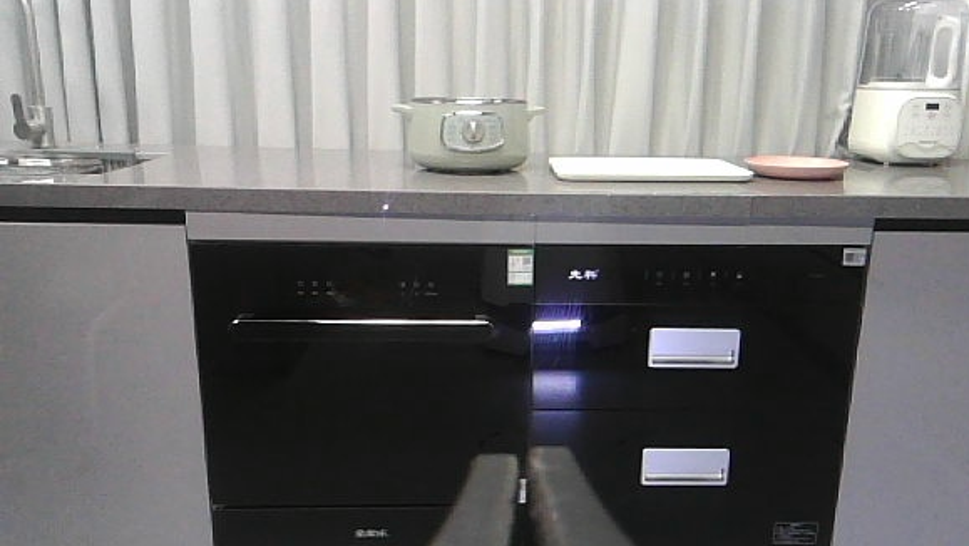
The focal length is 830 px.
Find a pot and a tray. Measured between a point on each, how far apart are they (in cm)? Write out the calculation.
Pot: at (467, 133), depth: about 155.0 cm
Tray: at (650, 171), depth: about 163.9 cm
Gap across the image: about 35.9 cm
Depth gap = 163.9 - 155.0 = 8.9 cm
Distance = sqrt(gap across the image^2 + depth gap^2) = sqrt(35.9^2 + 8.9^2) = 37.0 cm
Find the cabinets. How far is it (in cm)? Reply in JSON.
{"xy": [954, 384], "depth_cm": 149.0}
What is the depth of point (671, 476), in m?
1.577
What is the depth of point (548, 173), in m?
1.640
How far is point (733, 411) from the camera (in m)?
1.543
